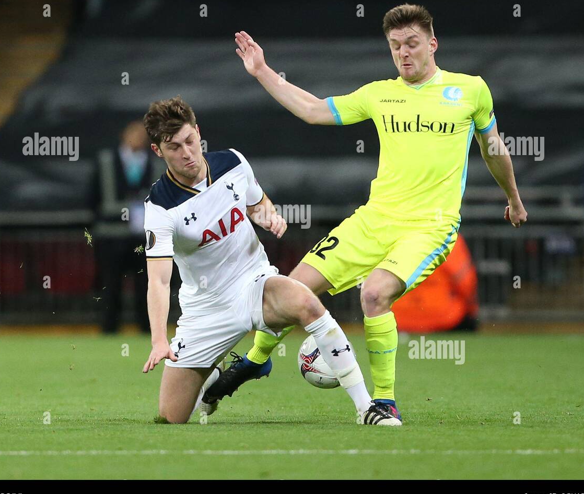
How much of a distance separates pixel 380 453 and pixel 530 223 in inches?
395

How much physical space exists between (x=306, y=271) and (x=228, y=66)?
1189 cm

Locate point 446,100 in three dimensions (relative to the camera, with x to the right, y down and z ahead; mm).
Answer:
(911, -868, 7400)

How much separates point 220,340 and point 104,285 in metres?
7.26

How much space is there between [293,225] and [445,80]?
802cm

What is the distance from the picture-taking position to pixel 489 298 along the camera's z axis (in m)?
15.0

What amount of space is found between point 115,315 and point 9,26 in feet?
33.5

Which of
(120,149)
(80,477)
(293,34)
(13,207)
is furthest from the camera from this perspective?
(293,34)

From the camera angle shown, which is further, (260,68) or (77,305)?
(77,305)

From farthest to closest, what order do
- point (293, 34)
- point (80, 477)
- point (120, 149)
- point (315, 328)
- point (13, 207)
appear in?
point (293, 34) > point (13, 207) > point (120, 149) > point (315, 328) > point (80, 477)

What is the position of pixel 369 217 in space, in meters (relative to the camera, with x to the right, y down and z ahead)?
(0.46, -0.18, 7.52)

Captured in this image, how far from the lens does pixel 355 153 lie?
17359 millimetres

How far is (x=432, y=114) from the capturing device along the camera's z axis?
290 inches

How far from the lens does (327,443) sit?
5.96 metres

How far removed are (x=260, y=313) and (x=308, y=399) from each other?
1.46 metres

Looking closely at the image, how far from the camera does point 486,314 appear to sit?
1491cm

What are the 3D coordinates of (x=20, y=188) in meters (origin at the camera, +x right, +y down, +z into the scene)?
(-3.72, -0.80, 17.11)

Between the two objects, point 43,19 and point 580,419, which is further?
point 43,19

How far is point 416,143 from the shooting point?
738 centimetres

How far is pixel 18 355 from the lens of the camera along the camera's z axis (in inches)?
477

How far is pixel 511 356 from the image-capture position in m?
11.5

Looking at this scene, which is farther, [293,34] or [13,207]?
[293,34]

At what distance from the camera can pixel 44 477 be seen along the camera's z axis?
513 cm
